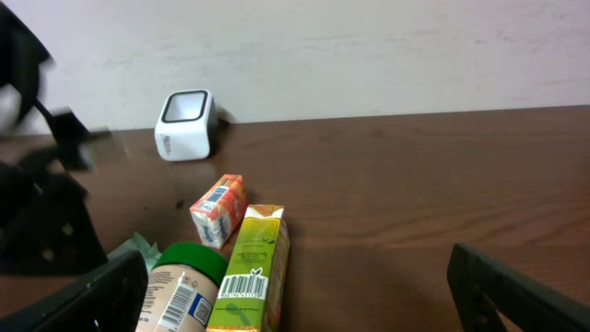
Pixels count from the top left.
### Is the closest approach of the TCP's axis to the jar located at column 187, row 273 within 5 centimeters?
No

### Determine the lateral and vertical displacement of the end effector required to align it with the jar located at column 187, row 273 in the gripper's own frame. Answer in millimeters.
Move the gripper 79 millimeters left and 96 millimeters down.

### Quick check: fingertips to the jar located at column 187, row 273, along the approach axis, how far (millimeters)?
98 millimeters or so.

